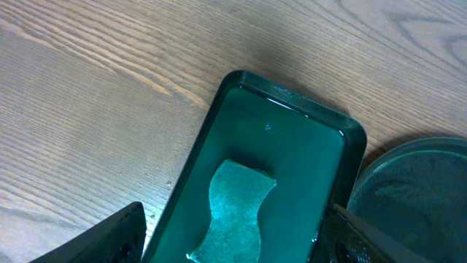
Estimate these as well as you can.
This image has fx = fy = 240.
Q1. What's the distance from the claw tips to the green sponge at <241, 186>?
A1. 17.6 cm

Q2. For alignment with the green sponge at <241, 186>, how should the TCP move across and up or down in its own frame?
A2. right by 0.7 cm and down by 10.2 cm

